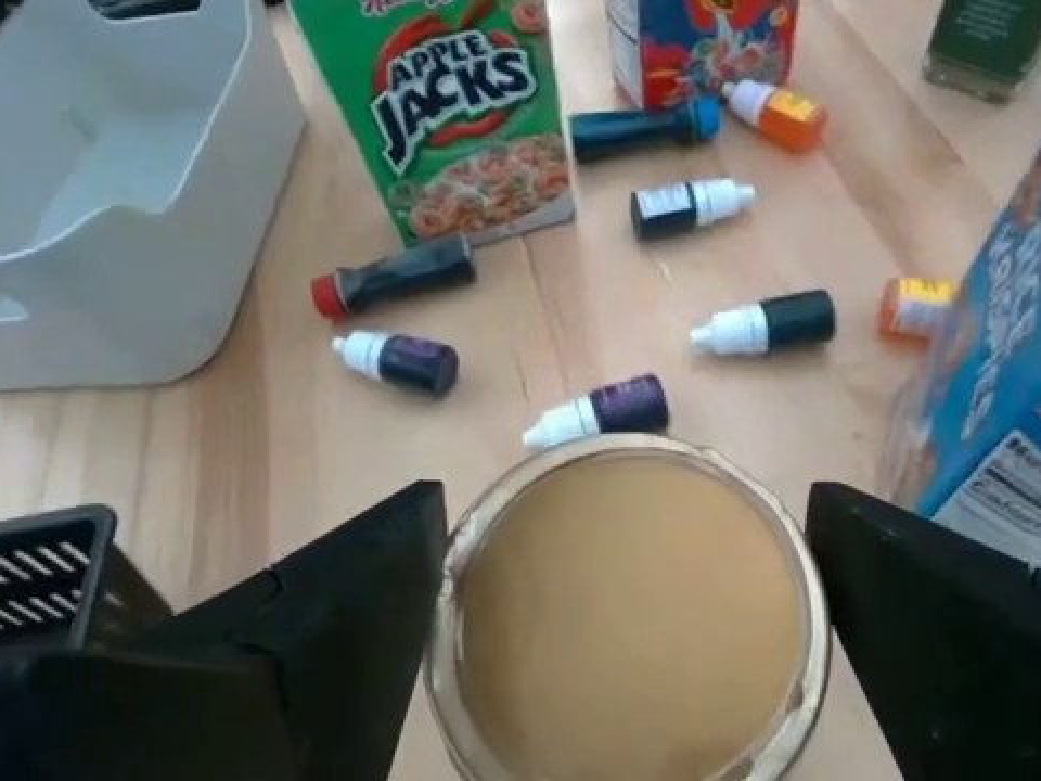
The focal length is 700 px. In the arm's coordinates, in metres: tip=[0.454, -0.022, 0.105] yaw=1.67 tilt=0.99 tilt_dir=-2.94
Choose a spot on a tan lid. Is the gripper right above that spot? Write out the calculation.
Tan lid: pixel (625, 619)
Going straight down, the gripper lands at: (632, 519)
Offset right in the image ≈ -0.002 m
Offset up in the image ≈ -0.016 m
Image right, in the arm's axes = (cos(yaw), sin(yaw)) = (cos(1.67), sin(1.67)) = (-0.099, 0.995)
Image up, in the arm's axes = (-sin(yaw), cos(yaw)) = (-0.995, -0.099)
Move = offset right × image right + offset up × image up = -0.002 × (-0.099, 0.995) + (-0.016) × (-0.995, -0.099) = (0.016, 0.000) m
New position = tip + move = (0.454, -0.022) + (0.016, 0.000) = (0.470, -0.022) m
Distance to move = √(0.016² + 0.000²) = 0.016 m
Lined up (within 0.02 m)? 0.016 < 0.02, so yes
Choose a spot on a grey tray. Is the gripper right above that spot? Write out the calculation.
Grey tray: pixel (63, 196)
Going straight down, the gripper lands at: (632, 519)
Offset right in the image ≈ -0.282 m
Offset up in the image ≈ 0.241 m
Image right, in the arm's axes = (cos(yaw), sin(yaw)) = (cos(1.67), sin(1.67)) = (-0.099, 0.995)
Image up, in the arm's axes = (-sin(yaw), cos(yaw)) = (-0.995, -0.099)
Move = offset right × image right + offset up × image up = -0.282 × (-0.099, 0.995) + 0.241 × (-0.995, -0.099) = (-0.212, -0.304) m
New position = tip + move = (0.454, -0.022) + (-0.212, -0.304) = (0.242, -0.326) m
Distance to move = √((-0.212)² + (-0.304)²) = 0.371 m
Lined up (within 0.02 m)? 0.371 ≥ 0.02, so no
